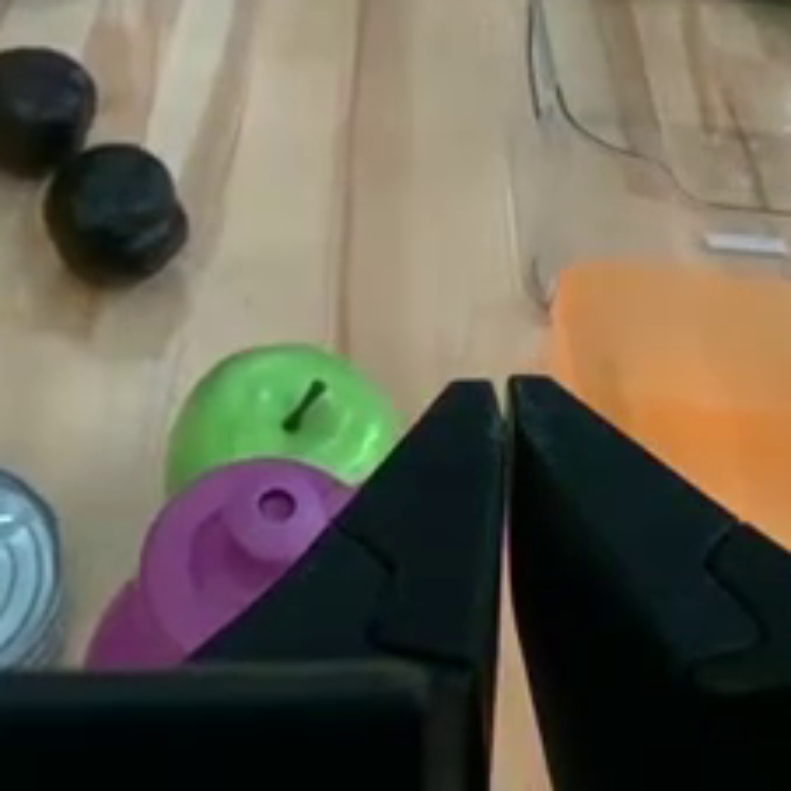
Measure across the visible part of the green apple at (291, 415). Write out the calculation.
Real span: about 7.1 cm
Edges: (177, 420), (394, 411)
Span in the image = sqrt((394 - 177)^2 + (420 - 411)^2) = 217 px
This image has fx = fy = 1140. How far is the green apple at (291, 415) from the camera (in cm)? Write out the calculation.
Depth = focal length * real span / span in the image = 1140 * 7.1 / 217 = 37.3 cm
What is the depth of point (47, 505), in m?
0.37
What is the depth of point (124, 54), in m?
0.59
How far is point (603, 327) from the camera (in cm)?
45.7
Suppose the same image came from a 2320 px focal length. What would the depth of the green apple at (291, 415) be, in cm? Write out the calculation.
Depth = focal length * real span / span in the image = 2320 * 7.1 / 217 = 75.9 cm
